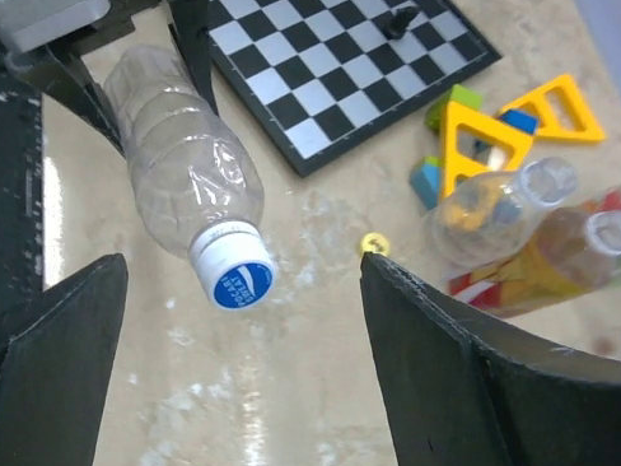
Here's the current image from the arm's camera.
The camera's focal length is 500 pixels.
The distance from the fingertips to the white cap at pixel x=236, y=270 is 42 mm.
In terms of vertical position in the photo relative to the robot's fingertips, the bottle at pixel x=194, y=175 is further up.
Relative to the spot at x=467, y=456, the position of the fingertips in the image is higher.
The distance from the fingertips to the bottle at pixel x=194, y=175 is 77 mm.
